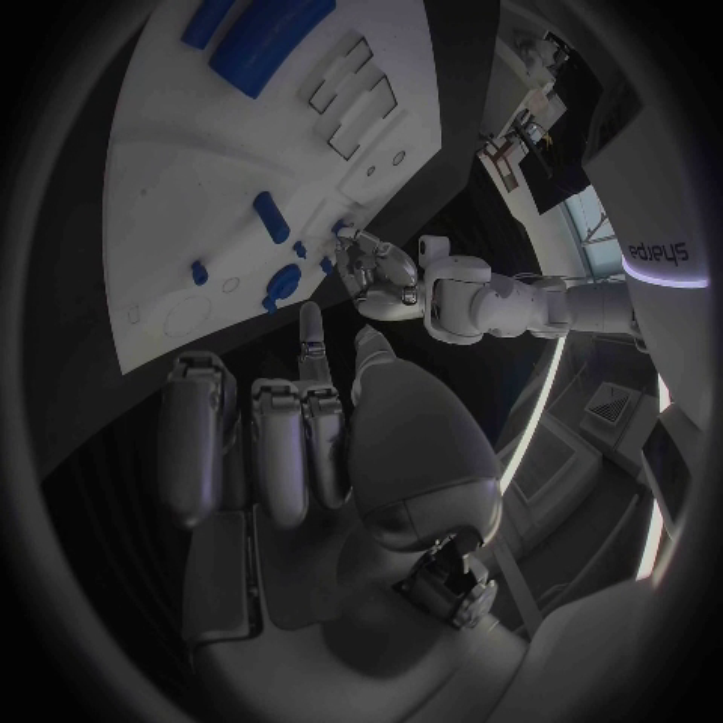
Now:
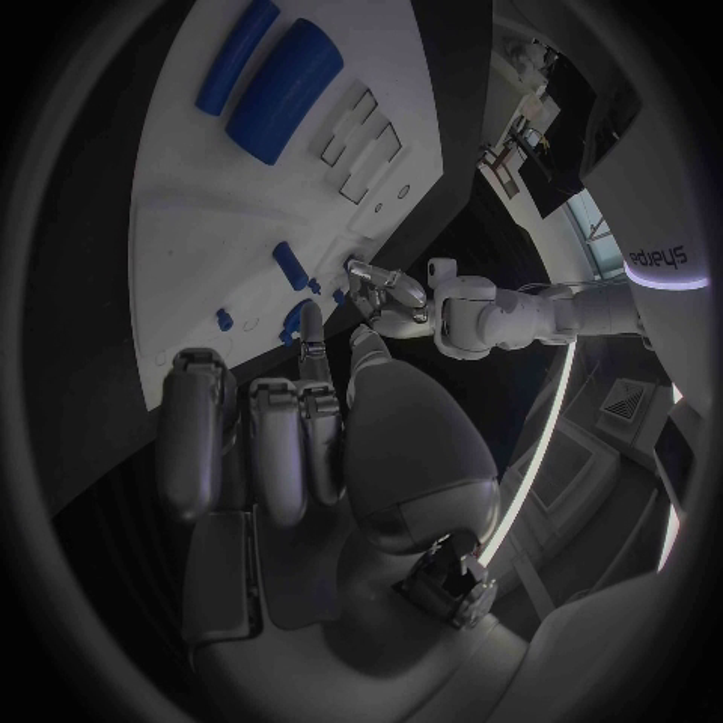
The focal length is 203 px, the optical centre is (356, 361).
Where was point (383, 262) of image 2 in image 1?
[374, 231]
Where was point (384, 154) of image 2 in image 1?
[379, 111]
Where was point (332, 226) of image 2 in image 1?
[320, 184]
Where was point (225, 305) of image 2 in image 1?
[201, 256]
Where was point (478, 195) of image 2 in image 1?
[476, 182]
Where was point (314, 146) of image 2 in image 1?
[302, 92]
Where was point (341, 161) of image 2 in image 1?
[331, 110]
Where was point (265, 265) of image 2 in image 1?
[246, 216]
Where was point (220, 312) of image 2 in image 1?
[195, 264]
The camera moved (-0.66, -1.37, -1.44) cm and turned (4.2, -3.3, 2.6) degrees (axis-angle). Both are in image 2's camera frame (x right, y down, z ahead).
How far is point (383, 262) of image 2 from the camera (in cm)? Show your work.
In image 1: (374, 231)
Lens distortion: too large to triangulate
Depth by eye: about 48.7 cm
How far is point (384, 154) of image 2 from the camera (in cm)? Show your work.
In image 1: (379, 111)
Lens distortion: too large to triangulate
Depth by eye: about 15.4 cm
